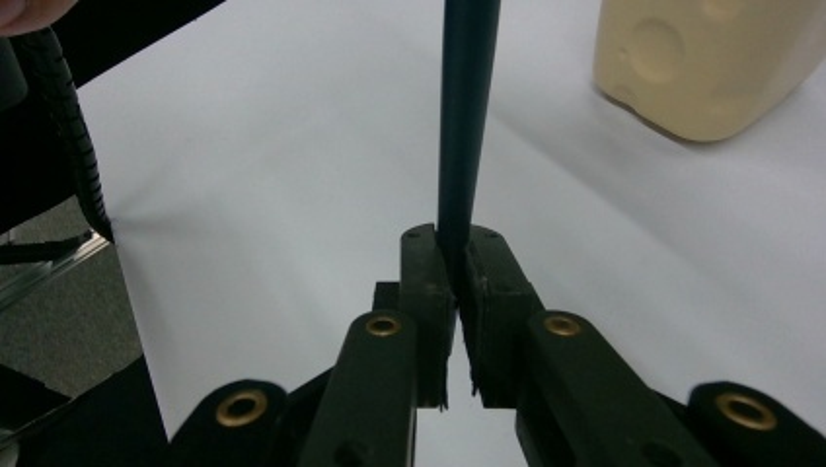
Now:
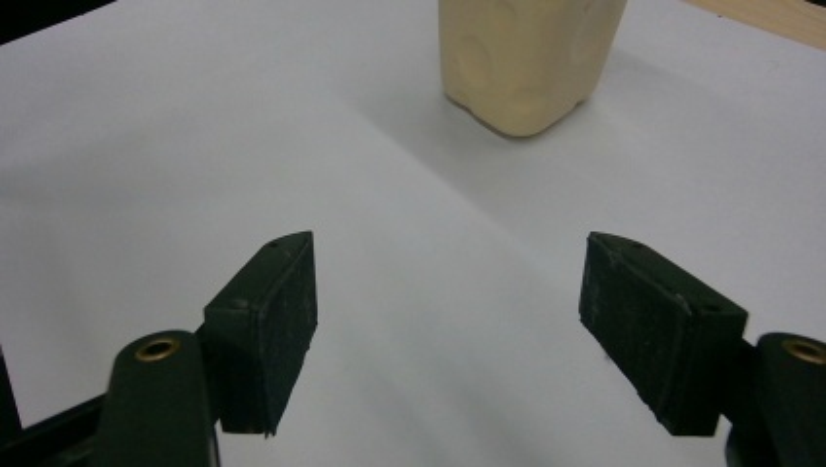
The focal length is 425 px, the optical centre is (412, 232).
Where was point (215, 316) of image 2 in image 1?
on the gripper
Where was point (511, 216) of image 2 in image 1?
[701, 249]
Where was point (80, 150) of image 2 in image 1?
[203, 167]
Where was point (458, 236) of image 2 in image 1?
[633, 273]
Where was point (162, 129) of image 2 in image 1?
[278, 141]
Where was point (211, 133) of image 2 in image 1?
[328, 144]
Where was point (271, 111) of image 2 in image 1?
[390, 117]
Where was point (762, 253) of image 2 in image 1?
out of view
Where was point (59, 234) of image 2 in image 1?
[191, 259]
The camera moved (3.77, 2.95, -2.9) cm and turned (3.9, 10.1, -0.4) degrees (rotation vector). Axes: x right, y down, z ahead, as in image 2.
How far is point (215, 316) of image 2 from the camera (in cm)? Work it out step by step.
Match in image 1: it moves with the camera, so can't triangulate
Depth: about 6.7 cm
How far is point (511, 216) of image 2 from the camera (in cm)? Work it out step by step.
Match in image 1: (701, 249)
Lens distortion: small
Without the rotation = (701, 249) rotated by (-3.9, -10.1, 0.4) degrees = (603, 277)
Disparity in x = 603 - 511 = 92 px
Pixels from centre = 603 - 412 = 191 px
Depth = (focal length * move right - pixels from centre * move ahead) / disparity = (425 * 3.77 - 191 * (-2.9)) / 92 = (1602.25 - (-553.9)) / 92 = 2156.15 / 92 = 23.4 cm
